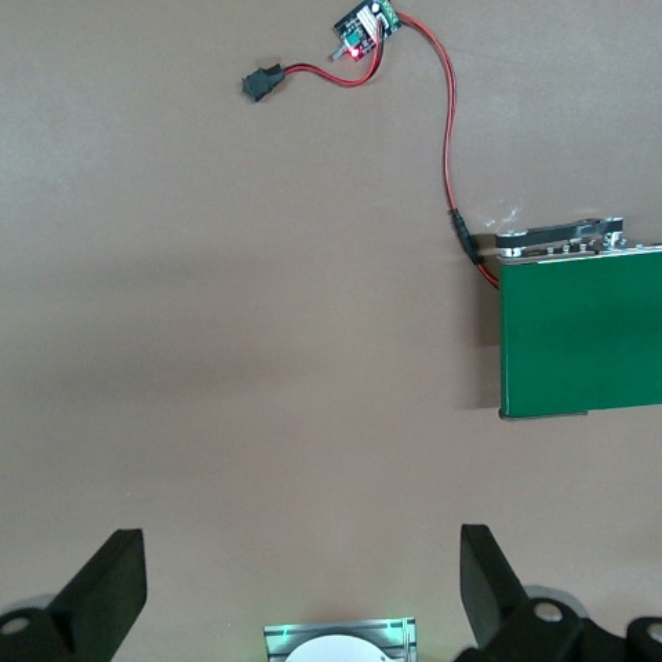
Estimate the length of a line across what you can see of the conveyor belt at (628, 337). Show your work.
Physical size ≈ 17.8 cm
Edge pixels: (616, 218), (635, 406)
Size in the image = √((635 − 616)² + (406 − 218)²) = 189 px
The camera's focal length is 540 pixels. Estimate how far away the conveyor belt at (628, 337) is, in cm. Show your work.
Distance = focal length × physical size ÷ size in the image = 540 × 17.8 ÷ 189 = 50.9 cm
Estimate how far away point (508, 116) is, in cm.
49.2
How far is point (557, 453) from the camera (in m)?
0.604
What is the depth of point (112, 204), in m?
0.518
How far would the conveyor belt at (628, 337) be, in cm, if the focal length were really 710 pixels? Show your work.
Distance = focal length × physical size ÷ size in the image = 710 × 17.8 ÷ 189 = 66.9 cm
